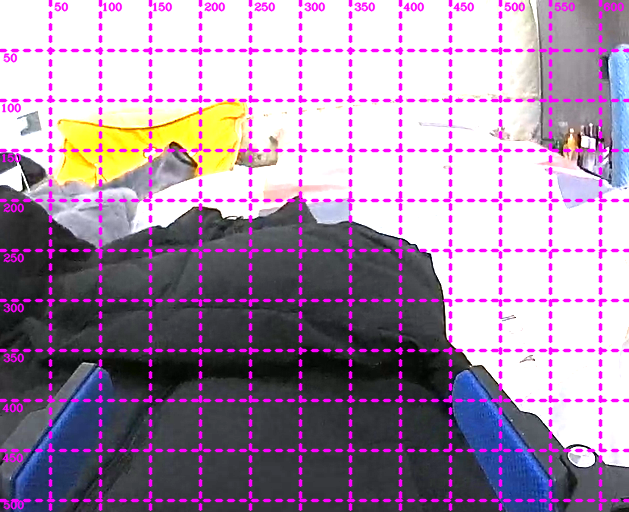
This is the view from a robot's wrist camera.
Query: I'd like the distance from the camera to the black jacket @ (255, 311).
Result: 327 millimetres
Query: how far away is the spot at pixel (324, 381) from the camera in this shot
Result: 307 millimetres
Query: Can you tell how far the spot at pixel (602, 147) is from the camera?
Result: 1158 millimetres
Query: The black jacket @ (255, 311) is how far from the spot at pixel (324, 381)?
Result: 78 millimetres
